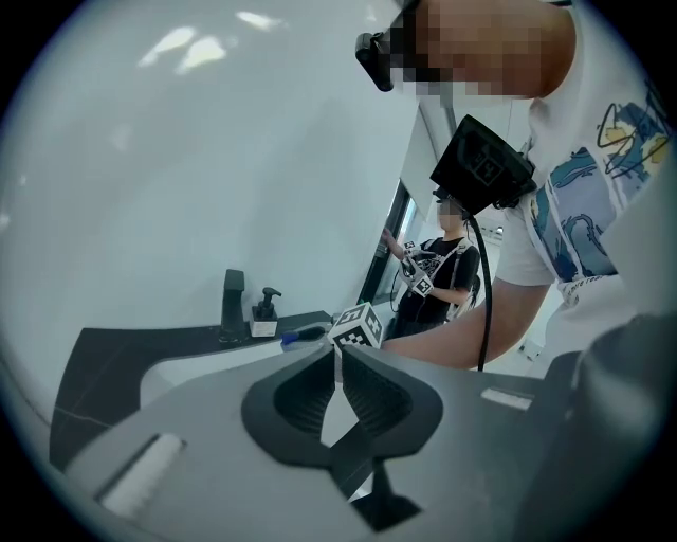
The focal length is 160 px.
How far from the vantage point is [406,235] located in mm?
1560

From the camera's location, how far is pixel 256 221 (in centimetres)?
38.7

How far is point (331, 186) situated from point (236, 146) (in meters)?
0.314

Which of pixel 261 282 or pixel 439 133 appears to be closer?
pixel 261 282

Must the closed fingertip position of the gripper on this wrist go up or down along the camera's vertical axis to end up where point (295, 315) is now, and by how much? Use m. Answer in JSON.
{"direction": "down", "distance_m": 0.125}

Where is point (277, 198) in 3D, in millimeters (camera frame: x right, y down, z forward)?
(-166, -196, 403)

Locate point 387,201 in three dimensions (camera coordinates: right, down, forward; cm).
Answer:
(26.0, -35.7, 78.2)

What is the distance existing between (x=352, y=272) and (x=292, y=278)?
0.334 metres

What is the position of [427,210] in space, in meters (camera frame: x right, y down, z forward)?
(1.132, -0.753, 1.796)

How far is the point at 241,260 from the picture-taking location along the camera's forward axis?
393 mm

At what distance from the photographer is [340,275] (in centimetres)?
71.4

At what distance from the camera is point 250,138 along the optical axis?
0.290 meters

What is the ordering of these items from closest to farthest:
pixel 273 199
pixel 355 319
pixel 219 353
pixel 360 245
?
1. pixel 355 319
2. pixel 219 353
3. pixel 273 199
4. pixel 360 245

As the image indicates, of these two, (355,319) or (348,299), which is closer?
(355,319)

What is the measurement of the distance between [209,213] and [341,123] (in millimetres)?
492

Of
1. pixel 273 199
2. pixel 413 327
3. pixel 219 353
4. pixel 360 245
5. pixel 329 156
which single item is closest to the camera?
pixel 219 353

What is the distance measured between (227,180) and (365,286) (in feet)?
4.892

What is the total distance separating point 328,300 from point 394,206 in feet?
3.115

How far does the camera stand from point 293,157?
0.384 meters

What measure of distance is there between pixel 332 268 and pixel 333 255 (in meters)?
0.055

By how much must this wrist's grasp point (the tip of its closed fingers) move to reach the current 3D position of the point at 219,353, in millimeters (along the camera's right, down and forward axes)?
(-294, 148, 198)

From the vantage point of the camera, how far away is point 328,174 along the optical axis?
1.578ft

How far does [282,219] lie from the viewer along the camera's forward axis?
1.437ft

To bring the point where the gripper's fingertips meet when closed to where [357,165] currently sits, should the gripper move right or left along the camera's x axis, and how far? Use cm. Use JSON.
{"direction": "right", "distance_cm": 6.4}

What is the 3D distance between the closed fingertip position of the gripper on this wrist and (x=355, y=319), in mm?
153

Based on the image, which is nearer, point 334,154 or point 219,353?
point 219,353

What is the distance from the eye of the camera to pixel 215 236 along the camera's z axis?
0.325 m
